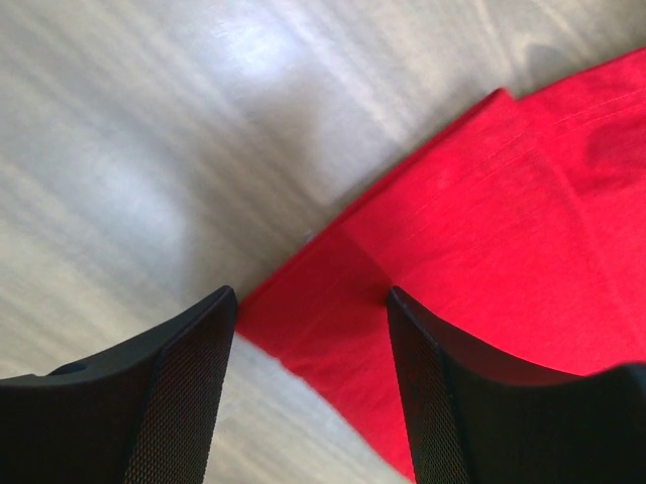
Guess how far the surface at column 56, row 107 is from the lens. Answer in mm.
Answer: 126
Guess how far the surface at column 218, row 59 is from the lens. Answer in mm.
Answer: 128
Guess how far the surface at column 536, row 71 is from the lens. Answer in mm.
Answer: 143
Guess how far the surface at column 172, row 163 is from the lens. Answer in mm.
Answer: 136
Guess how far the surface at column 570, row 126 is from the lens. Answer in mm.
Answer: 146
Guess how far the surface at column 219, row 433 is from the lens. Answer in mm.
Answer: 173
